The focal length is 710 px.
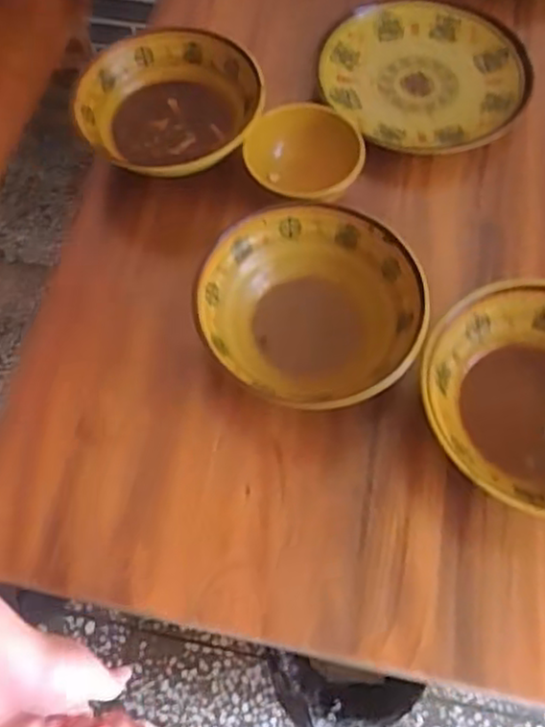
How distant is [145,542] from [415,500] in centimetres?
21.7

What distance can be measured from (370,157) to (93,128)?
27.9 centimetres

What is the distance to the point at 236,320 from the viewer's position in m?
0.604

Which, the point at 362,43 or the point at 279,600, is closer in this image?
the point at 279,600

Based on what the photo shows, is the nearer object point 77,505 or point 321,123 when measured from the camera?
point 77,505

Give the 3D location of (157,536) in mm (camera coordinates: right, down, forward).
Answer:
(-91, 135, 570)

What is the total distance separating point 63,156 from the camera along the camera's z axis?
5.623 ft

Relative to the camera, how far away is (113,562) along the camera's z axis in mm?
559

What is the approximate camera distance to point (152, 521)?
57.5 cm

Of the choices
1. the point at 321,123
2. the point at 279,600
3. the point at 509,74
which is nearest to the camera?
the point at 279,600

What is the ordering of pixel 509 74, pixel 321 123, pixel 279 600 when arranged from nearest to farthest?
1. pixel 279 600
2. pixel 321 123
3. pixel 509 74

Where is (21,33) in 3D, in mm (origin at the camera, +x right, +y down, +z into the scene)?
(-465, -612, 1260)

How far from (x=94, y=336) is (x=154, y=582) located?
0.716ft

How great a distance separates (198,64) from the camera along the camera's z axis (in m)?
0.716

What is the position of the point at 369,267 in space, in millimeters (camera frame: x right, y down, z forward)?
(83, -83, 609)

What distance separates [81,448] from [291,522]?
18.3 centimetres

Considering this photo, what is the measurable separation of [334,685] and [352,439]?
27.46 inches

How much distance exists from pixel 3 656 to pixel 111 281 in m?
0.386

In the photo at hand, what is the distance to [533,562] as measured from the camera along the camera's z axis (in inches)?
22.46

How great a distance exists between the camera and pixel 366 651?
1.766 feet

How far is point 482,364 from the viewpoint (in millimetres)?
595

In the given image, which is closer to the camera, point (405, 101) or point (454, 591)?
point (454, 591)

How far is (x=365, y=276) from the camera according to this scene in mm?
611
